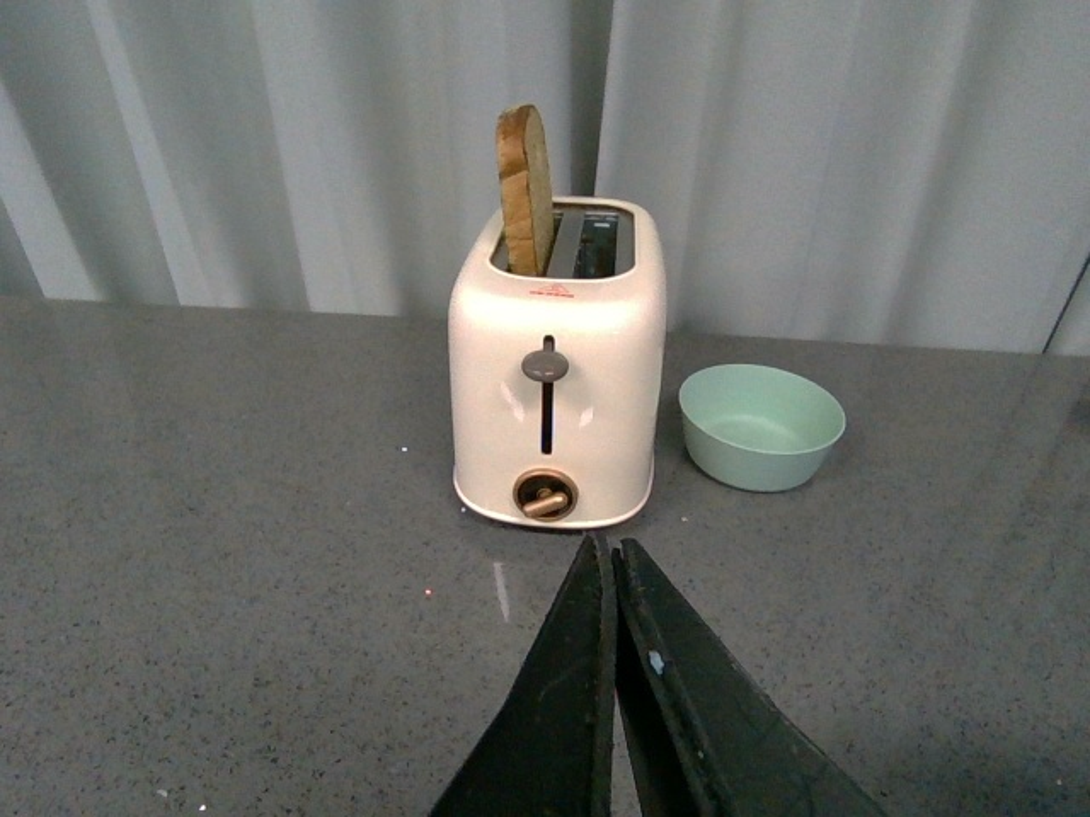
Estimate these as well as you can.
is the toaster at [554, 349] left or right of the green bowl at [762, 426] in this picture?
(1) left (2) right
1
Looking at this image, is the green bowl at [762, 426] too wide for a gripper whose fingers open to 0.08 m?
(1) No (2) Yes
2
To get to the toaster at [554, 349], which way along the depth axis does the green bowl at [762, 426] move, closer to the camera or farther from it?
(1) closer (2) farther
1
